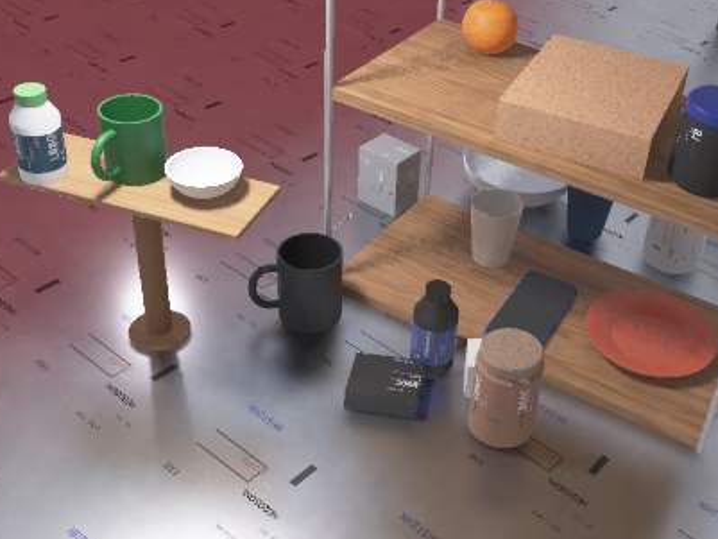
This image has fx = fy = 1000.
Prompt: Say the depth of the spot at (495, 409). Round it. Don't use digits.
Response: one hundred eight centimetres

Prompt: Guess how far the spot at (448, 325) is from the lens. Round it. Don't use digits.
Response: one hundred seventeen centimetres

Prompt: What's farther from the viewpoint: the bottle @ (38, 136) or the cup @ (495, 230)?
Response: the cup

Prompt: If I'm looking through this camera, how far away is the spot at (194, 102)? Round it. Don't use digits.
Response: one hundred seventy-three centimetres

Prompt: need distance the bottle @ (38, 136) to the cup @ (495, 230)
Round it. Don't use digits.
Response: fifty-six centimetres

Prompt: What's the camera's distance to the spot at (570, 475)? Round it. Don't use digits.
Response: one hundred nine centimetres

Prompt: Could you check if the spot at (233, 187) is closer to the camera than 200 centimetres? Yes or no?
Response: yes

